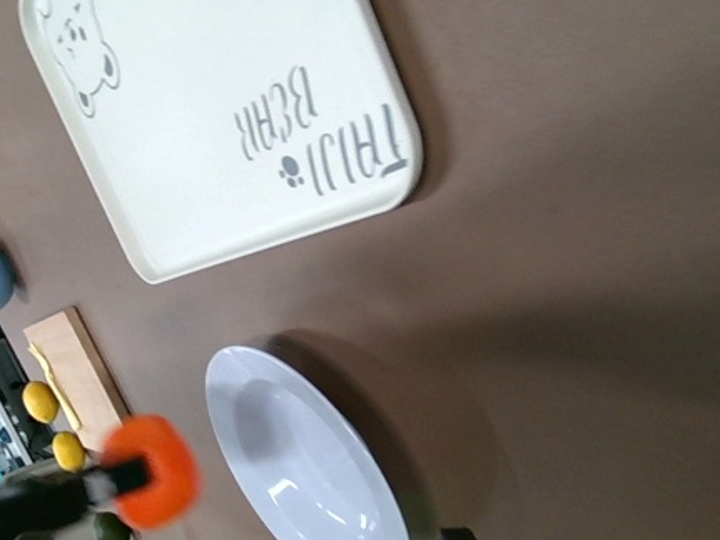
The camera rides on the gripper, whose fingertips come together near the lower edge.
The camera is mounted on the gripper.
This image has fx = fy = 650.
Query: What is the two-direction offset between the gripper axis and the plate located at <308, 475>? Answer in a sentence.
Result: The gripper should go 0.027 meters to the right and 0.120 meters down.
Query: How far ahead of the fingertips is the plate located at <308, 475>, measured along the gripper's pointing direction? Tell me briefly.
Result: The plate located at <308, 475>: 0.346 meters.
